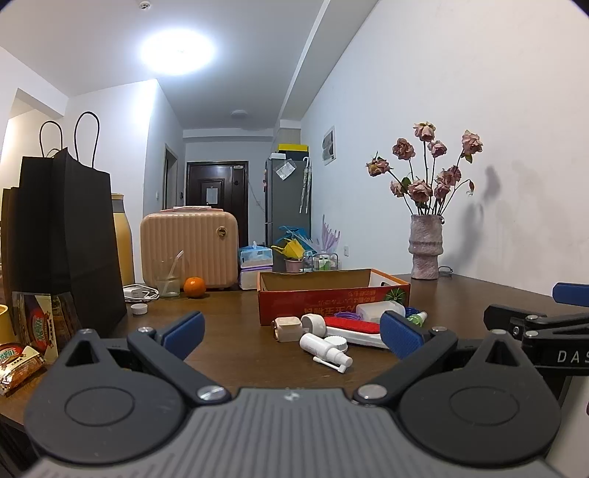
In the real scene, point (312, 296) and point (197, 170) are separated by 4.96m, point to point.
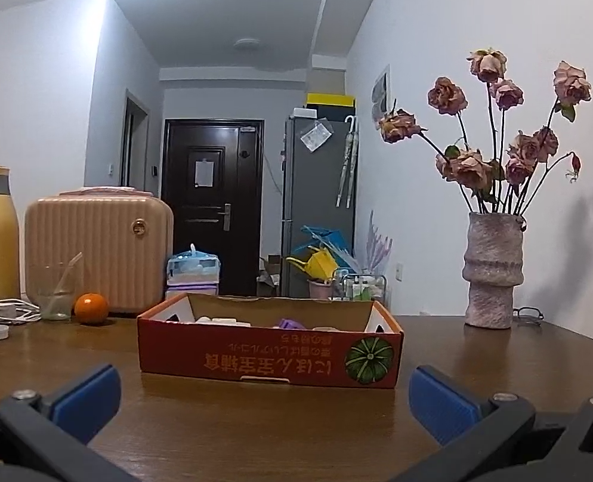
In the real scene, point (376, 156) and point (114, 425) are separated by 2.66m, point to point.
